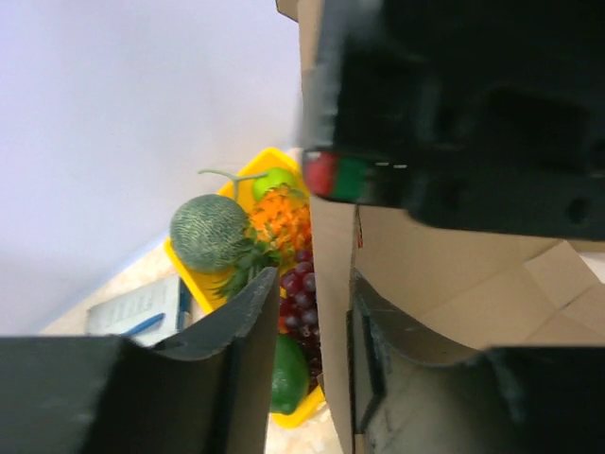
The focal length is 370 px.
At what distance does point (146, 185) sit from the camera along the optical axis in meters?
0.636

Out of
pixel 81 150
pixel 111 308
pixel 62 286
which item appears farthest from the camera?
pixel 62 286

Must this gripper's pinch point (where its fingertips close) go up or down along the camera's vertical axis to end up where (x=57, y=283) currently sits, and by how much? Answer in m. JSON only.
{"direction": "down", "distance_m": 0.083}

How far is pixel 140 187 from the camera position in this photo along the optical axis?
0.633 metres

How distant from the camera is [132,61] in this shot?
0.516 metres

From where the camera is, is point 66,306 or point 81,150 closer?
point 81,150

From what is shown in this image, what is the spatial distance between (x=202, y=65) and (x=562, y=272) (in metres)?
0.545

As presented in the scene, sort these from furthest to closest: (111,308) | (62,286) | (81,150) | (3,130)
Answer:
(62,286) → (111,308) → (81,150) → (3,130)

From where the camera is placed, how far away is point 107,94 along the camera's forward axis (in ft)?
1.723

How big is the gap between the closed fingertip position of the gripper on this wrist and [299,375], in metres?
0.253

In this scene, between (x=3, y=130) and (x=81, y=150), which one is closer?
(x=3, y=130)

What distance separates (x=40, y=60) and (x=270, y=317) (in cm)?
55.7

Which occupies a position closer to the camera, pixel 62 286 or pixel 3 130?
pixel 3 130

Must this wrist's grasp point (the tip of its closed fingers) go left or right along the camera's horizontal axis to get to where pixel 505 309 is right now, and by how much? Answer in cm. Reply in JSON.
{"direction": "right", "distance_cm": 16.7}

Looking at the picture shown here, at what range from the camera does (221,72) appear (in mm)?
578

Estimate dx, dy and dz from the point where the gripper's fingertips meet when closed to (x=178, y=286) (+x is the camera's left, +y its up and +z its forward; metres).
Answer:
(0.202, -0.072, 0.426)

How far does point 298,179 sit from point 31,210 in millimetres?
424

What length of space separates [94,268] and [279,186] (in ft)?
1.389

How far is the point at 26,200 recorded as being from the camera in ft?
1.849

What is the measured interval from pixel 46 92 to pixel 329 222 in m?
0.543

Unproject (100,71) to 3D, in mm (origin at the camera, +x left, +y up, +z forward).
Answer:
(286, 216, 505)

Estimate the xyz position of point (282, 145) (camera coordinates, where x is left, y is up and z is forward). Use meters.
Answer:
(0.048, 0.158, 0.708)

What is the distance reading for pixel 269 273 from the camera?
13.4 centimetres

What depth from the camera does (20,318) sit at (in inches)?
26.91

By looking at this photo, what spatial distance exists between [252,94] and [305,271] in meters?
0.363

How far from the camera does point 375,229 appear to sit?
0.232m

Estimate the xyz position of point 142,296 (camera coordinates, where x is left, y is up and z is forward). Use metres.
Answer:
(0.266, -0.111, 0.593)
